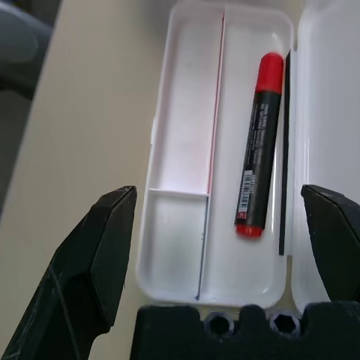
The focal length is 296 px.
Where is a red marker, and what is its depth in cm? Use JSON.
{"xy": [259, 150], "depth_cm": 18.7}
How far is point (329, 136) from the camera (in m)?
0.17
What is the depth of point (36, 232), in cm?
18.9
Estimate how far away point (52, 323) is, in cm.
6.8
